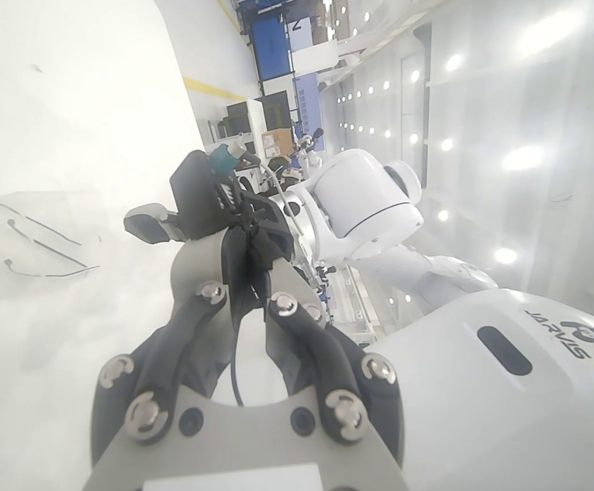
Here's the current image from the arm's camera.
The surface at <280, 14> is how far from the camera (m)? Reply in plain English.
From the viewpoint of this photo, the surface at <280, 14> is 4.90 m away.
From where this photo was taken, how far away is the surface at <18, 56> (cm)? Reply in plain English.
The range from the camera to the surface at <18, 56> is 23 cm.
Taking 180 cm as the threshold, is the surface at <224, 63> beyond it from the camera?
yes
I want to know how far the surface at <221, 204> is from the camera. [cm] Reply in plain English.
The surface at <221, 204> is at a depth of 14 cm.
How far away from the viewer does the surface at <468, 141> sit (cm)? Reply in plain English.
The estimated depth of the surface at <468, 141> from the camera is 501 cm.
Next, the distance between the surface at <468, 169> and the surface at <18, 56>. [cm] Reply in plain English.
Measured in 3D, the distance from the surface at <468, 169> to the surface at <18, 56> is 592 cm.
